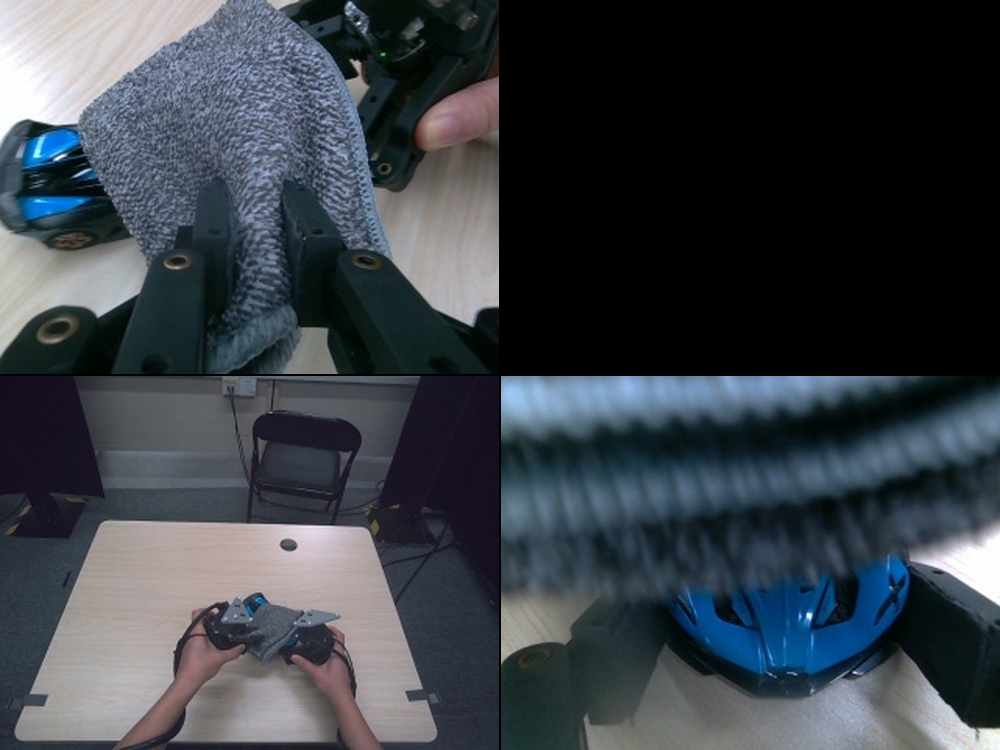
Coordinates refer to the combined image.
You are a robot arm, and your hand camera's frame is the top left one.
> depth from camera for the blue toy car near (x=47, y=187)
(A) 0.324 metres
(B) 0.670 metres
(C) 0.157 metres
(C)
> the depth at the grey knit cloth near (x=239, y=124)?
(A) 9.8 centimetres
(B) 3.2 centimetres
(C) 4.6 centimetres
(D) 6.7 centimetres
(A)
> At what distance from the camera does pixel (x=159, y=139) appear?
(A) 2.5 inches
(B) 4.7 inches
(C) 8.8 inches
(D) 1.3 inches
(B)
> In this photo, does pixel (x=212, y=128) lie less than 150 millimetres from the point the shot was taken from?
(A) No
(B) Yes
(B)
